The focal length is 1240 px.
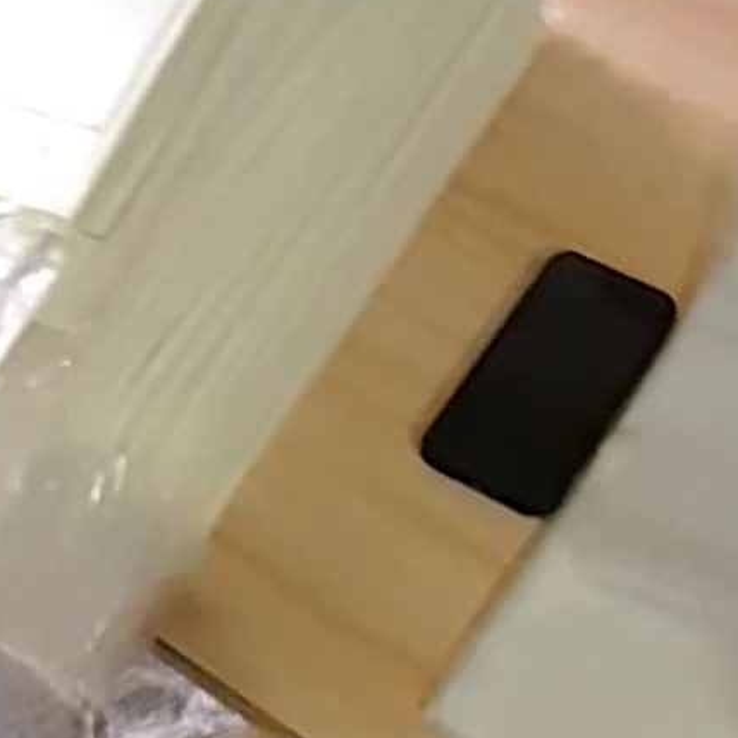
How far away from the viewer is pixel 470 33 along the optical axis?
64.8 cm

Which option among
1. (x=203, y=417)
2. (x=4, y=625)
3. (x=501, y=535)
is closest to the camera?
(x=4, y=625)

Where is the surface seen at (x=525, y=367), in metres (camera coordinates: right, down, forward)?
(0.082, -0.001, 0.650)

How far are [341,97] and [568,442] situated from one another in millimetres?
202

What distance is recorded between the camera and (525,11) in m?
0.692

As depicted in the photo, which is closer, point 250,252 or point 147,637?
point 250,252

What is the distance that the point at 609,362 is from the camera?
2.111 ft

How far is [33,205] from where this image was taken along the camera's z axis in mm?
371

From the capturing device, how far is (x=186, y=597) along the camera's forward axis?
0.599 metres

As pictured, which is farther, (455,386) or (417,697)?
(455,386)

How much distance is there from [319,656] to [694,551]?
7.24 inches

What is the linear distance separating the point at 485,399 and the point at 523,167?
0.495 ft

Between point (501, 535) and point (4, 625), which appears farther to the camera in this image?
point (501, 535)

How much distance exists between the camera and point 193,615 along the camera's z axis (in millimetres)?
599

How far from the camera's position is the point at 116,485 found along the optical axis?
501mm

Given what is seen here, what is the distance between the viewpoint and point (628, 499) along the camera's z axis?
597 millimetres

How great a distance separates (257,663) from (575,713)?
0.494 feet

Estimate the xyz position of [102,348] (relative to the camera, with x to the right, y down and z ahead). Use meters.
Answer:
(-0.094, -0.007, 0.458)

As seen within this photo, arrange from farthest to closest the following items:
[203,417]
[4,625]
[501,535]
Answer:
[501,535] → [203,417] → [4,625]

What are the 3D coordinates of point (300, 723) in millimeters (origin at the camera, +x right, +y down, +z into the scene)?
(-32, 163, 567)

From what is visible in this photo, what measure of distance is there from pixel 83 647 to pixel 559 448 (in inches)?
9.81

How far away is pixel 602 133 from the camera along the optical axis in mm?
721

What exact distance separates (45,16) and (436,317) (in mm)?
308
